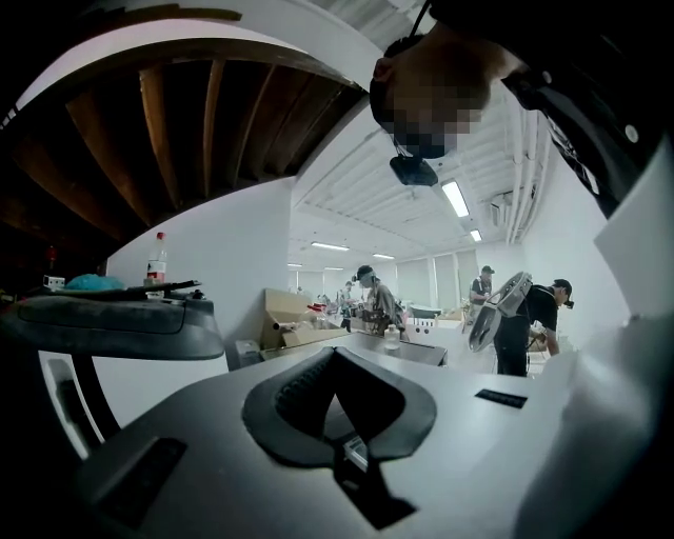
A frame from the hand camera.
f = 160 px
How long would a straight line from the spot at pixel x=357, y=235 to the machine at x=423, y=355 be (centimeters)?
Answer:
389.5 centimeters
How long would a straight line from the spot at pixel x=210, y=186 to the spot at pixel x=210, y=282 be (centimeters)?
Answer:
83.3 centimeters
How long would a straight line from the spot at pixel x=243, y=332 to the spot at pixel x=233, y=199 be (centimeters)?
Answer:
127.4 centimeters
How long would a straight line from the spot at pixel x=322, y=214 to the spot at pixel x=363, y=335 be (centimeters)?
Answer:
243.1 centimeters
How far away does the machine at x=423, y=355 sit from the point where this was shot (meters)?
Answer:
0.512 meters
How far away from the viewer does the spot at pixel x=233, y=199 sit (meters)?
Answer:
1.320 meters
